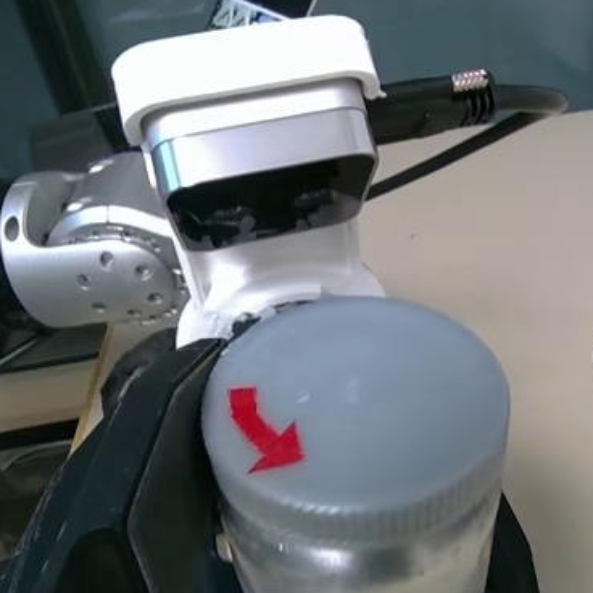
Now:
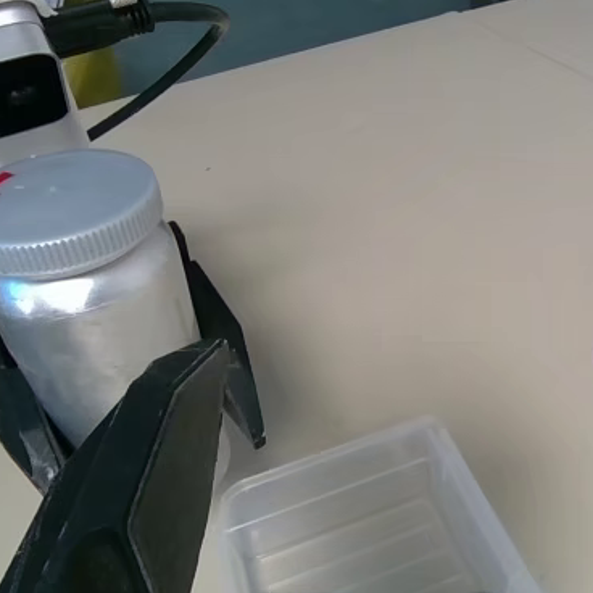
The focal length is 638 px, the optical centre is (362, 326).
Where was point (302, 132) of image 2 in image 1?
[512, 212]
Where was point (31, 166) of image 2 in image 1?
[310, 303]
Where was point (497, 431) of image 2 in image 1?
out of view
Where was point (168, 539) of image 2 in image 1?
on the gripper
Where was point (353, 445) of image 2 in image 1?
out of view
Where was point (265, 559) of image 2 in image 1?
out of view
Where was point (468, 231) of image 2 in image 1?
out of view
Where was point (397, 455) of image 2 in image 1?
out of view
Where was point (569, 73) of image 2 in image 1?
out of view
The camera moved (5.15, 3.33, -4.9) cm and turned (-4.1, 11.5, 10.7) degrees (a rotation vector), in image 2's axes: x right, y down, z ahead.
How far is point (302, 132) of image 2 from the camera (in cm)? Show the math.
In image 1: (512, 212)
Lens distortion: small
Without the rotation = (512, 212) rotated by (4.1, -11.5, -10.7) degrees = (356, 154)
Parallax in x = 356 - 302 = 54 px
Pixels from centre = 356 - 362 = -6 px
Depth = (focal length * move right - pixels from centre * move ahead) / parallax = (638 * 5.15 - (-6) * (-4.9)) / 54 = (3285.7 - 29.4) / 54 = 3256.3 / 54 = 60.3 cm
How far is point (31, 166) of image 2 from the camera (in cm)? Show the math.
In image 1: (310, 303)
Lens distortion: small
Without the rotation = (310, 303) rotated by (4.1, -11.5, -10.7) degrees = (169, 278)
Parallax in x = 169 - 31 = 138 px
Pixels from centre = 169 - 362 = -193 px
Depth = (focal length * move right - pixels from centre * move ahead) / parallax = (638 * 5.15 - (-193) * (-4.9)) / 138 = (3285.7 - 945.7) / 138 = 2340 / 138 = 17.0 cm
